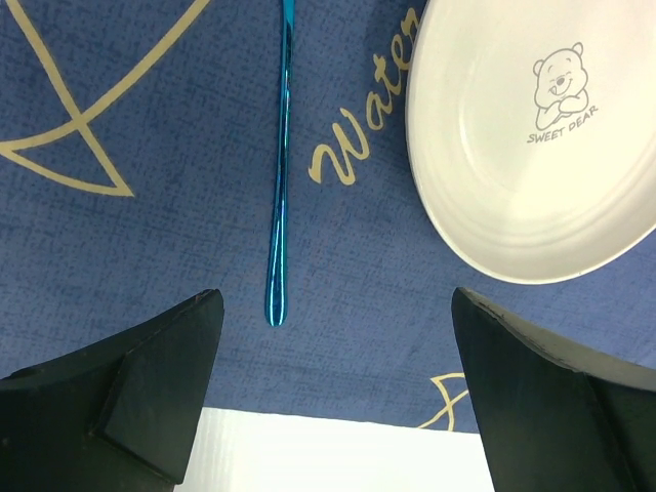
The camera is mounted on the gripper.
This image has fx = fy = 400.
Direction to move the gripper sideways, away from the thin blue utensil at x=277, y=277: right.
The side of the image the plate at x=531, y=105 must move toward to reach the thin blue utensil at x=277, y=277 is the left.
Toward the plate at x=531, y=105, the thin blue utensil at x=277, y=277 must move in the image in this vertical direction: up.
